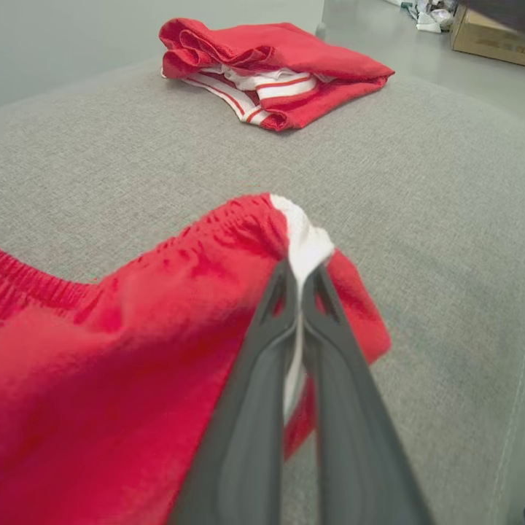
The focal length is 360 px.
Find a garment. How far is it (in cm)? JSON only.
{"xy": [285, 77], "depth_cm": 34.2}
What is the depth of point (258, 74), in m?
0.336
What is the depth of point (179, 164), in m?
0.269
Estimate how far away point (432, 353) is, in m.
0.200
